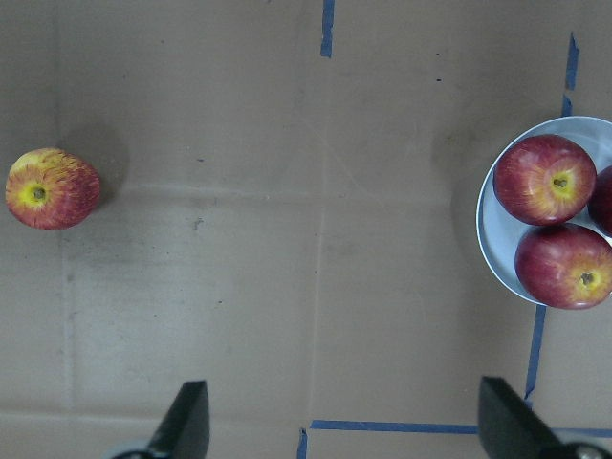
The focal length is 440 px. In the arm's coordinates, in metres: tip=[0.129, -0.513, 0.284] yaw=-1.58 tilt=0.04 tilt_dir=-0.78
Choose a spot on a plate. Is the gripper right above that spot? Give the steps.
Plate: pixel (500, 231)
Going straight down, the gripper lands at: (314, 268)
Gap right in the image ≈ 0.180 m
Gap up in the image ≈ 0.034 m
Image right, in the arm's axes = (cos(yaw), sin(yaw)) = (cos(-1.58), sin(-1.58)) = (-0.009, -1.000)
Image up, in the arm's axes = (-sin(yaw), cos(yaw)) = (1.000, -0.009)
Move = gap right × image right + gap up × image up = 0.180 × (-0.009, -1.000) + 0.034 × (1.000, -0.009) = (0.032, -0.180) m
Goal = tip + move = (0.129, -0.513) + (0.032, -0.180) = (0.161, -0.693) m
Length of the move = √(0.032² + (-0.180)²) = 0.183 m
Lined up (within 0.02 m)? 0.183 ≥ 0.02, so no
